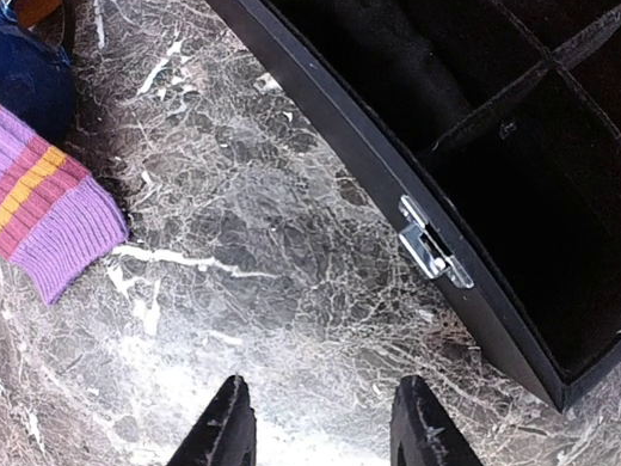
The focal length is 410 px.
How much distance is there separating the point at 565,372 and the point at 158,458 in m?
0.196

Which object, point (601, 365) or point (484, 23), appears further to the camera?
point (484, 23)

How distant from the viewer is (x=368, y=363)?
0.177m

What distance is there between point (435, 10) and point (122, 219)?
7.14 inches

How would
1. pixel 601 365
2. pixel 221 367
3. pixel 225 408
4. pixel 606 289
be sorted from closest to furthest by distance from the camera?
pixel 225 408, pixel 601 365, pixel 606 289, pixel 221 367

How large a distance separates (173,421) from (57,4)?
0.295 meters

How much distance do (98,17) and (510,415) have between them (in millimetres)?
339

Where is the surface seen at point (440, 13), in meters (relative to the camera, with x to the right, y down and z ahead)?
(0.056, -0.097, 0.156)

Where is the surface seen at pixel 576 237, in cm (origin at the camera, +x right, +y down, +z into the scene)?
(12.2, 0.1, 16.1)

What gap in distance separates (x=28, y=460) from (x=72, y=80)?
0.808ft

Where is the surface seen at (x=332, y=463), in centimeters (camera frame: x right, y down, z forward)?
(1.0, 10.9, 17.3)

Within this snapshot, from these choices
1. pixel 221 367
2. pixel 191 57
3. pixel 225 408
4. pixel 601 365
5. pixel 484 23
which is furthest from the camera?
pixel 191 57

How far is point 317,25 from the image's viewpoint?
0.164 metres

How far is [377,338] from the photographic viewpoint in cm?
17.7

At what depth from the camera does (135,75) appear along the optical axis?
0.214 meters

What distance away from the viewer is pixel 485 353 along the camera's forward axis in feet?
0.538

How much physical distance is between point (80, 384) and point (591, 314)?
24.8 centimetres

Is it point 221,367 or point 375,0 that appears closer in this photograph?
point 375,0

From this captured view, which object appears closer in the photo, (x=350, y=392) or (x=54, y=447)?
(x=350, y=392)

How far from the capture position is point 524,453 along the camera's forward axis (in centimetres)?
15.9

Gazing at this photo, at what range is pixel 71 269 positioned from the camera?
0.199m

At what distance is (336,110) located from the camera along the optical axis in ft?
0.385

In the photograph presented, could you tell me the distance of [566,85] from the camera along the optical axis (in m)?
0.125
